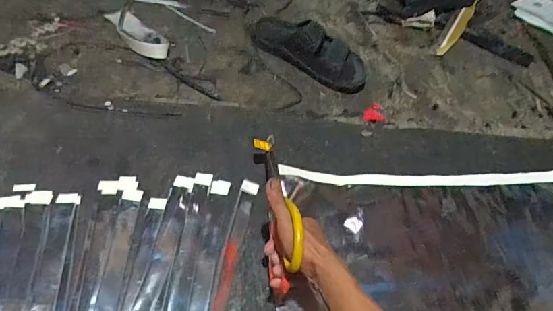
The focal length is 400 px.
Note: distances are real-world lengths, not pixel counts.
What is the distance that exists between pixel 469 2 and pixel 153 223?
3.166 feet

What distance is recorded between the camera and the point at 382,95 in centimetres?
82.6

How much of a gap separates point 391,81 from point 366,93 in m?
0.078

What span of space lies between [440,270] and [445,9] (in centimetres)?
70.8

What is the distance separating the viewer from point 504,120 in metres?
0.790

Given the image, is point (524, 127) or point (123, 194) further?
point (524, 127)

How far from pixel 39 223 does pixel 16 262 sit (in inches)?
2.34

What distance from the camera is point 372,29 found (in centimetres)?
97.6

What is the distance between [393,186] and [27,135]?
604mm

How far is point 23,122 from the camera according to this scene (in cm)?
67.6

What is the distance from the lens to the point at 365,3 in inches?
40.17

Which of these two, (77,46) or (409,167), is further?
(77,46)

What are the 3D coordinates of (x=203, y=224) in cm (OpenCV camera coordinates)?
(-11.1, 10.5, 59.9)

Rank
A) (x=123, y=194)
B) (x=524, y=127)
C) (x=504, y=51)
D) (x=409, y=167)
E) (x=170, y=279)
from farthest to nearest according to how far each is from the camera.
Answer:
(x=504, y=51) → (x=524, y=127) → (x=409, y=167) → (x=123, y=194) → (x=170, y=279)

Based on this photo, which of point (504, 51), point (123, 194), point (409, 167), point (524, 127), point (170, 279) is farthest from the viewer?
point (504, 51)

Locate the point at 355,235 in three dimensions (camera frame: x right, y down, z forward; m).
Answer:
(0.121, 0.123, 0.605)

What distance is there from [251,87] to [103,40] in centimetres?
32.6

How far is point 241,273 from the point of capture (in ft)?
1.842

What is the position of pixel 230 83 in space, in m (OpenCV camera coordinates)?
(-0.091, -0.145, 0.793)

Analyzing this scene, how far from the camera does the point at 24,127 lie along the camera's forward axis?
0.667m

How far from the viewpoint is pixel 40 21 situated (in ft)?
2.786

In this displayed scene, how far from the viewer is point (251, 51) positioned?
0.851 m

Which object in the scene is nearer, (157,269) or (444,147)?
(157,269)
